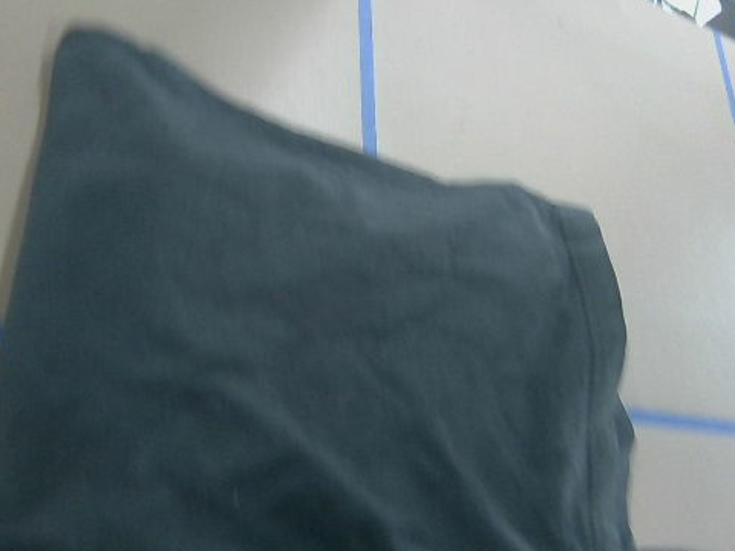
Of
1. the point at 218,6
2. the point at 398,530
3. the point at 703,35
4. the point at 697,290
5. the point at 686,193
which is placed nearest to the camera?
the point at 398,530

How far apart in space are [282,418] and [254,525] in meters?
0.05

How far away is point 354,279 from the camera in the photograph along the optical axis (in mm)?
393

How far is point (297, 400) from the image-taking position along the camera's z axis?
348mm

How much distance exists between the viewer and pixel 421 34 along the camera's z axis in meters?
0.51

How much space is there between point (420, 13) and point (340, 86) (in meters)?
0.11

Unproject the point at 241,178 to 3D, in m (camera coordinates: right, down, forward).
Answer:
(-0.068, -0.052, 0.385)

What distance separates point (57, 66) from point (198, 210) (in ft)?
0.33

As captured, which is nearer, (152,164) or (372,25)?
(152,164)

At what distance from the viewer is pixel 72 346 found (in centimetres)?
30.4

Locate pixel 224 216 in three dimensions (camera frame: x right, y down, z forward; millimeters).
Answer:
(-74, -30, 368)

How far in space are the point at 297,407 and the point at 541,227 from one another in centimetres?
22.7

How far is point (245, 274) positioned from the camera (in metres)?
0.36

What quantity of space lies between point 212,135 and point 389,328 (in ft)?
0.47

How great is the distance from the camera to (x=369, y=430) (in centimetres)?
36.6

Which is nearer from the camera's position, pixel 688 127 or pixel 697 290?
pixel 697 290

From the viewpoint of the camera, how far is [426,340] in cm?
40.6

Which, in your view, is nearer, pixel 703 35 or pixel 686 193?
pixel 686 193

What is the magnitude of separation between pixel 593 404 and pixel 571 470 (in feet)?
0.15

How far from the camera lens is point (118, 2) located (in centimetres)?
39.6

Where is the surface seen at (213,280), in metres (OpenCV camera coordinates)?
(-0.076, 0.003, 0.349)

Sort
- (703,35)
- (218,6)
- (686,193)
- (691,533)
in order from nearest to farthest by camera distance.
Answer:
1. (218,6)
2. (691,533)
3. (686,193)
4. (703,35)

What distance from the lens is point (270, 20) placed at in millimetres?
447
